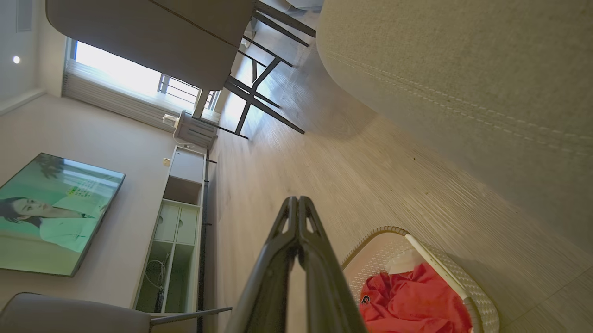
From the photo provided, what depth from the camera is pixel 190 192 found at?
243.9cm

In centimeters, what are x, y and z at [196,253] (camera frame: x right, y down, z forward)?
(-76.5, 67.3, 175.3)

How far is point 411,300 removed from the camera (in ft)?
1.363

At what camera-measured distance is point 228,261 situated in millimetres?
1583

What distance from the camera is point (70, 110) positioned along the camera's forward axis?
304.0 centimetres

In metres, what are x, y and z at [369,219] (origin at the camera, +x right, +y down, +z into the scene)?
(0.205, 0.152, 0.639)

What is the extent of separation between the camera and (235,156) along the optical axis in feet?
7.202

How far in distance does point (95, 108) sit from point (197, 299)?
3.385 meters

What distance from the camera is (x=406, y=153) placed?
1.954 feet

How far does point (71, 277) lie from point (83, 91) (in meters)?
2.838

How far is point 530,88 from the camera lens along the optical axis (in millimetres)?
150

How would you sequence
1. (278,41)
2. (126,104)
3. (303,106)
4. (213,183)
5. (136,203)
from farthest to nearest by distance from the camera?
(126,104), (213,183), (136,203), (278,41), (303,106)

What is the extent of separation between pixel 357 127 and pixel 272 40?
1769 mm

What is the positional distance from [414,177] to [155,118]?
4.010 m

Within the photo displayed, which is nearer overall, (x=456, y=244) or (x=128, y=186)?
(x=456, y=244)

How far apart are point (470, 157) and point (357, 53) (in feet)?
0.599

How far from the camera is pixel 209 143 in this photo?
376.8cm

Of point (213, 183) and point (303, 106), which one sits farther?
point (213, 183)

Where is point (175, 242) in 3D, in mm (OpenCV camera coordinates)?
(-924, 590, 1757)

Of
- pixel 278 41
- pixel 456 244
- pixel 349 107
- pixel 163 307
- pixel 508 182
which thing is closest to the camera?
pixel 508 182

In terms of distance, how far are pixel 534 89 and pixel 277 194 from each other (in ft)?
3.619

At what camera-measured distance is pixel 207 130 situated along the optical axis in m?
3.667

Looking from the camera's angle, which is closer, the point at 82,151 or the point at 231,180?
the point at 231,180
